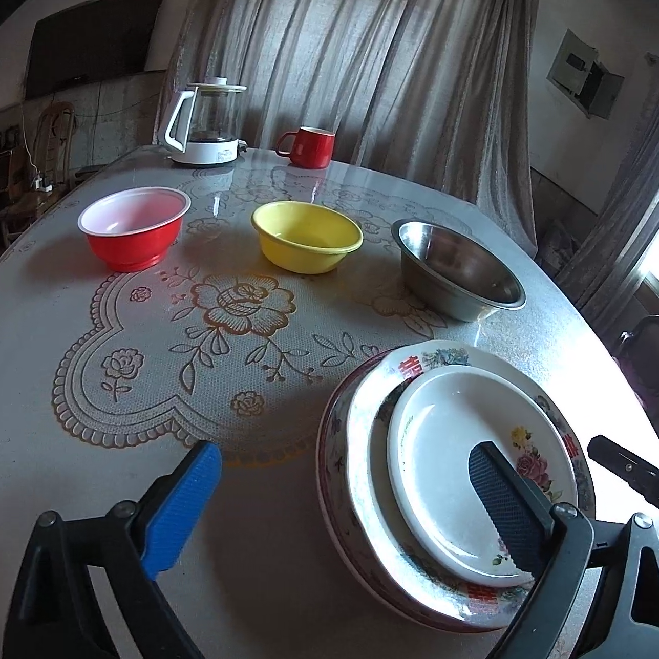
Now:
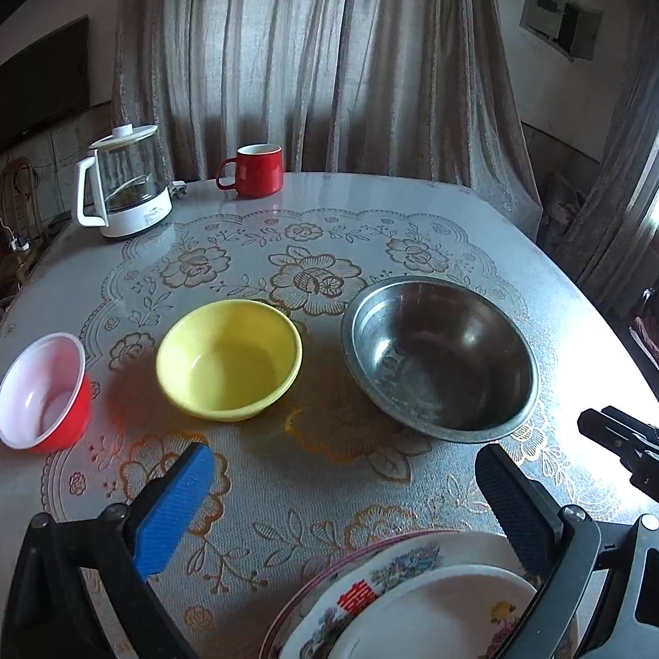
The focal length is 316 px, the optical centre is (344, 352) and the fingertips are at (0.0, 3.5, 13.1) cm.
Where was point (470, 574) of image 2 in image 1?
[495, 380]
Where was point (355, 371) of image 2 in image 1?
[403, 249]
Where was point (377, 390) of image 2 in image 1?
[422, 262]
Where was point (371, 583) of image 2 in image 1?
[422, 363]
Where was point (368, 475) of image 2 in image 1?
[403, 327]
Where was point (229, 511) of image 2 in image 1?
[293, 324]
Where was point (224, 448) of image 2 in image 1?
[291, 288]
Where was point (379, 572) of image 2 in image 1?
[428, 356]
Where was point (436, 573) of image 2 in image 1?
[469, 368]
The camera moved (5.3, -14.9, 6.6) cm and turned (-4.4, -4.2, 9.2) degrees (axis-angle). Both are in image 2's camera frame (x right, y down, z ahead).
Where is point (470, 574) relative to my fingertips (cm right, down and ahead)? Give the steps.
In image 1: (495, 380)
Lens distortion: too large to triangulate
Estimated depth ≈ 14.3 cm
Right of the camera ≈ 7.6 cm
Down from the camera ≈ 13.4 cm
Offset = (right, down, depth) − fingertips = (7.6, 13.4, 14.3) − (0.0, 3.5, 13.1) = (7.6, 9.9, 1.2) cm
Would the fingertips close on that exact spot? no
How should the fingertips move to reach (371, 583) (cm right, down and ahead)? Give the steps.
In image 1: (422, 363)
Lens distortion: too large to triangulate
Estimated depth ≈ 14.1 cm
Right of the camera ≈ 1.6 cm
Down from the camera ≈ 12.9 cm
Offset = (right, down, depth) − fingertips = (1.6, 12.9, 14.1) − (0.0, 3.5, 13.1) = (1.6, 9.4, 1.0) cm
Would the fingertips close on that exact spot? no
